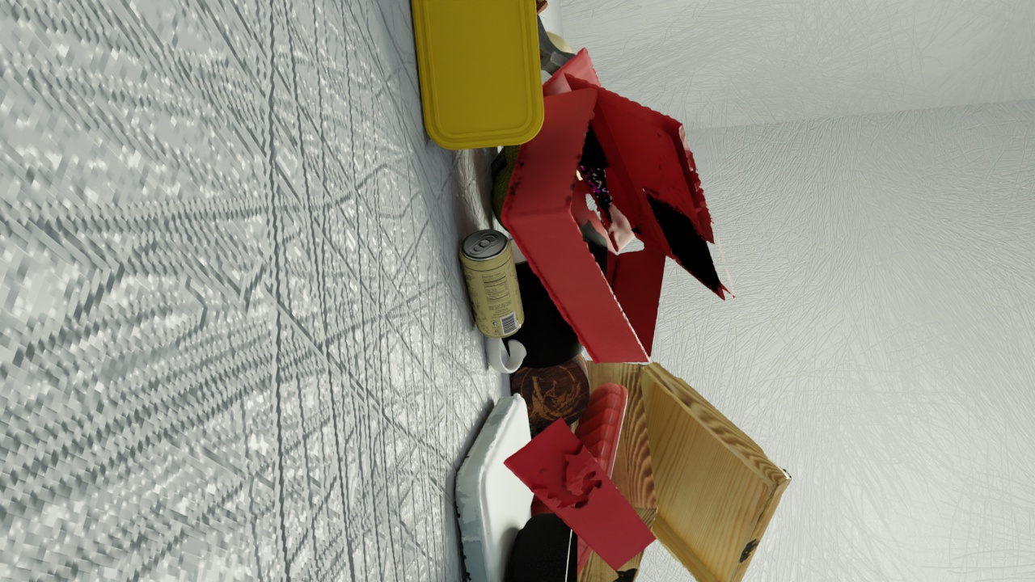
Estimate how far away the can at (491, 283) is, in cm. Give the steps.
Edges: (479, 230), (503, 338)
Physical size ≈ 8.3 cm
Size in the image = sqrt((503 - 479)^2 + (338 - 230)^2) = 111 px
Focal length ≈ 740 px
Distance from the camera = focal length * physical size / size in the image = 740 * 8.3 / 111 = 55.3 cm
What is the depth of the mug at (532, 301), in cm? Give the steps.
Edges: (511, 241), (510, 374)
Physical size ≈ 11.6 cm
Size in the image = sqrt((511 - 510)^2 + (374 - 241)^2) = 133 px
Distance from the camera = focal length * physical size / size in the image = 740 * 11.6 / 133 = 64.5 cm
